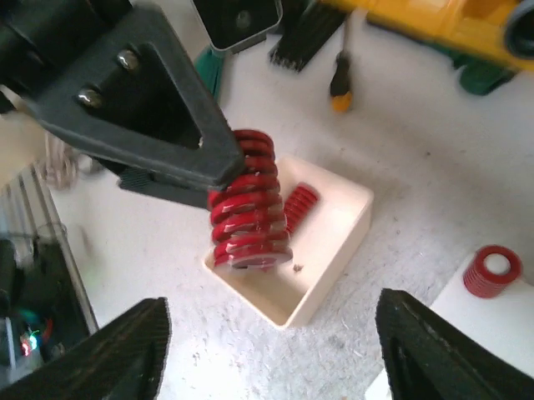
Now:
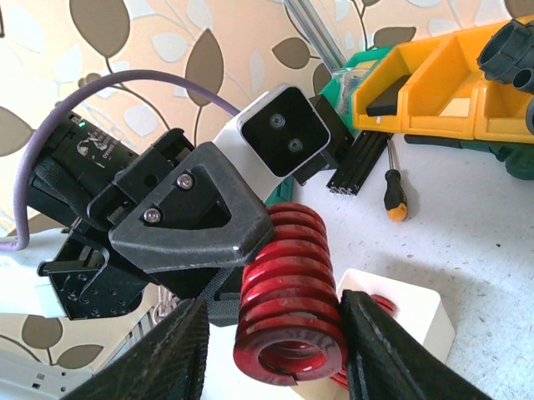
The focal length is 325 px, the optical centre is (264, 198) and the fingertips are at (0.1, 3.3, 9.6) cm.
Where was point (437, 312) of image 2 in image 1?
[366, 210]
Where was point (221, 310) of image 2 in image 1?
[159, 191]
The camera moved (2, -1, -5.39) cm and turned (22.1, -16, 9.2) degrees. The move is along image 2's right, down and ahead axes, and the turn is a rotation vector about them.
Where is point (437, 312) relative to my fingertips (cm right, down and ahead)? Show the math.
In image 1: (366, 210)
Lens distortion: small
Without the rotation = (366, 210) rotated by (-22.1, 16, -9.2) degrees = (508, 327)
Disparity in x = 508 - 437 = 71 px
Pixels from centre = 508 - 264 = 244 px
Depth = (focal length · move right - pixels from centre · move ahead) / disparity = (325 · 2 - 244 · (-5.39)) / 71 = (650 - (-1315.16)) / 71 = 1965.16 / 71 = 27.7 cm
Right of the camera ≈ 14.9 cm
Down from the camera ≈ 9.9 cm
From the fingertips = (right, down, depth) - fingertips = (14.9, 9.9, 27.7) - (0.1, 3.3, 9.6) = (14.8, 6.6, 18.1) cm
Between the fingers? no
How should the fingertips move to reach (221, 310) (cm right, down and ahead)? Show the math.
In image 1: (159, 191)
Lens distortion: small
Without the rotation = (159, 191) rotated by (-22.1, 16, -9.2) degrees = (260, 330)
Disparity in x = 260 - 221 = 39 px
Pixels from centre = 260 - 264 = -4 px
Depth = (focal length · move right - pixels from centre · move ahead) / disparity = (325 · 2 - (-4) · (-5.39)) / 39 = (650 - 21.56) / 39 = 628.44 / 39 = 16.1 cm
Right of the camera = (x - centre x) · depth / focal length = (221 - 264) · 16.1 / 325 = -2.1 cm
Down from the camera = (y - centre y) · depth / focal length = (310 - 198) · 16.1 / 325 = 5.5 cm
From the fingertips = (right, down, depth) - fingertips = (-2.1, 5.5, 16.1) - (0.1, 3.3, 9.6) = (-2.2, 2.2, 6.5) cm
Between the fingers? no
